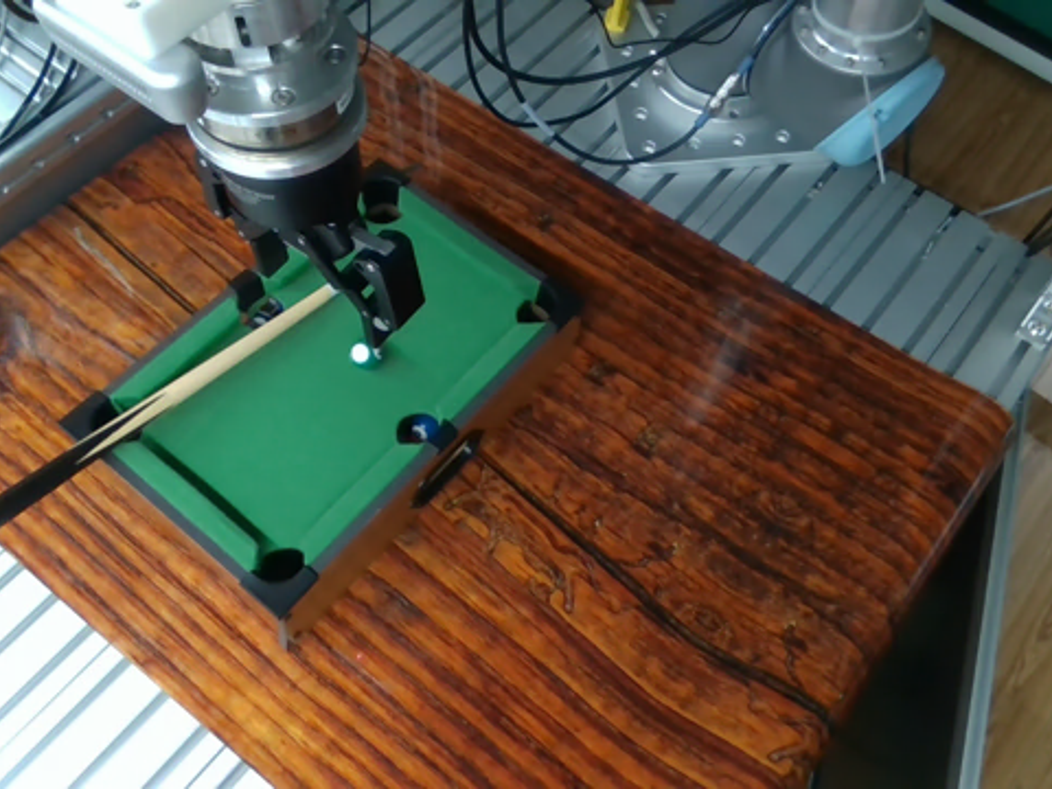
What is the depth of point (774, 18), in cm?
89.1
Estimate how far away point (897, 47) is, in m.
0.813
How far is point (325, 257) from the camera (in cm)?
56.6
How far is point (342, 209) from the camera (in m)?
0.537
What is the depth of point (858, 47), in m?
0.814
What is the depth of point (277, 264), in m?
0.659
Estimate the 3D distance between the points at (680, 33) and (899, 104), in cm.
22.7
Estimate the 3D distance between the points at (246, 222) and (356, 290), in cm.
8.0
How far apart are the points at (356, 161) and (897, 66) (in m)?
0.513
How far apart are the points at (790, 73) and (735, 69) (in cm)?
6.4
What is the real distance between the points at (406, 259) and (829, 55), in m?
0.467
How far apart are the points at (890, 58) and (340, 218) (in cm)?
51.9
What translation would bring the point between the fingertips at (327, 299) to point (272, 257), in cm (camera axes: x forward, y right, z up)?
0.3, -3.6, 2.7
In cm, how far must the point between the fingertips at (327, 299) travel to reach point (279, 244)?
4.7
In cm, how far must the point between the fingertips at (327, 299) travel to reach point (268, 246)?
4.9
